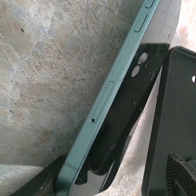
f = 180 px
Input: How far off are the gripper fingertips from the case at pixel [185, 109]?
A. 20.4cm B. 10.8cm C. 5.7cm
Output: B. 10.8cm
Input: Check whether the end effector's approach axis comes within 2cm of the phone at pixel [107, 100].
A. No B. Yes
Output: A. No
